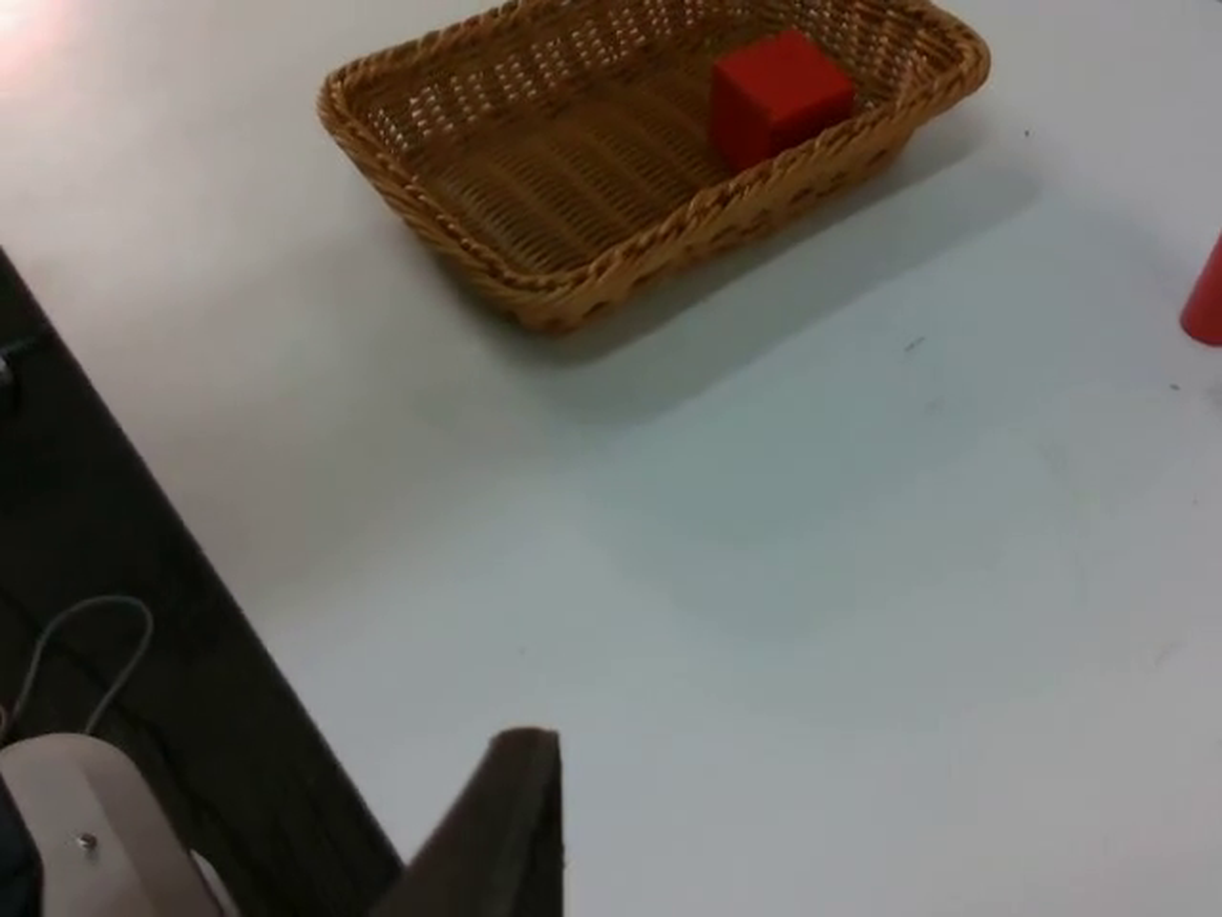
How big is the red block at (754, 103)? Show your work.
Physical size ≈ 6.6 cm
Edge pixels: (710, 126), (835, 63)
Size in pixels = √((835 − 710)² + (126 − 63)²) = 140 px
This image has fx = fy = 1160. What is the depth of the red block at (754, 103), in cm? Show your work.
Depth = focal length × physical size ÷ size in pixels = 1160 × 6.6 ÷ 140 = 54.7 cm
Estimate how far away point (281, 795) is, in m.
1.199
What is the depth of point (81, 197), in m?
0.607
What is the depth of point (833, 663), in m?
0.433
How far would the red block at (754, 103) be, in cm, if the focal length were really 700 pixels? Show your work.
Depth = focal length × physical size ÷ size in pixels = 700 × 6.6 ÷ 140 = 33.0 cm
